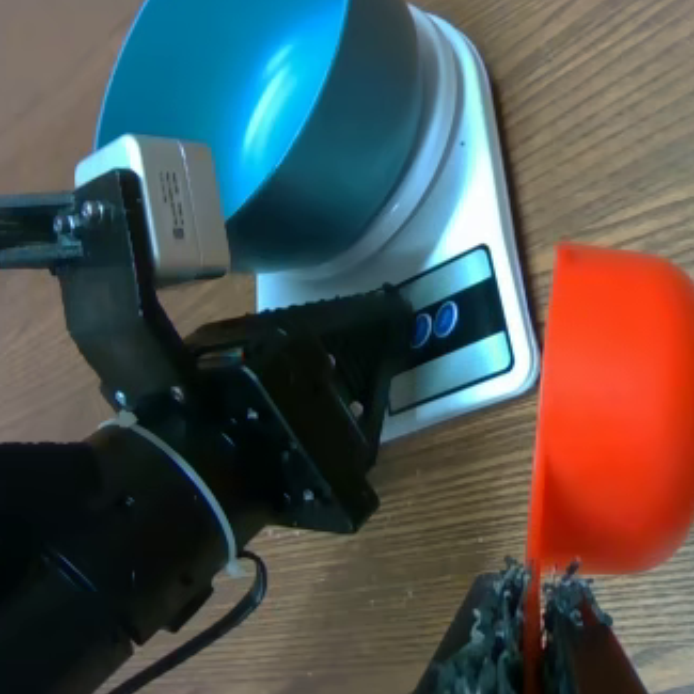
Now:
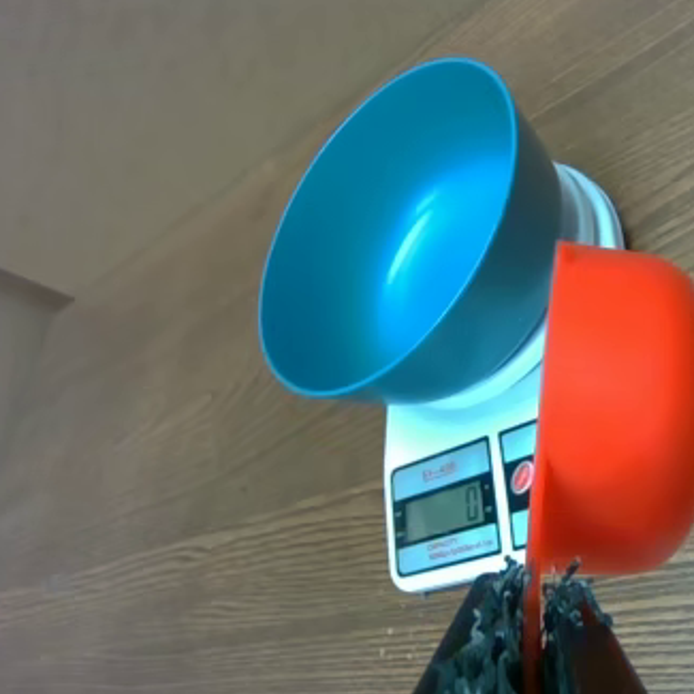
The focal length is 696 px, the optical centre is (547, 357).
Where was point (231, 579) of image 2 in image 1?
hidden
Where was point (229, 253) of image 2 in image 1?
[83, 143]
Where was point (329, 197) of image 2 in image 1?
[165, 52]
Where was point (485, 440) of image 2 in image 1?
hidden
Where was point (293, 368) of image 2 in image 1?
hidden
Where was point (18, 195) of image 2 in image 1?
out of view
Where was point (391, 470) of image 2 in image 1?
hidden
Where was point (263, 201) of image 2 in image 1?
hidden
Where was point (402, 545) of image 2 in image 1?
hidden
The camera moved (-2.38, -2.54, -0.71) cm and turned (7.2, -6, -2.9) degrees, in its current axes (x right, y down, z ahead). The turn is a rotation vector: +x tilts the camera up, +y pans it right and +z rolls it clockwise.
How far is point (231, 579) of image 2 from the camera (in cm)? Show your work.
Same point in image 1: hidden, so can't triangulate
Estimated depth: about 45.4 cm
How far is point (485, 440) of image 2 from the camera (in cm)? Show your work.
Same point in image 1: hidden, so can't triangulate
Estimated depth: about 33.3 cm
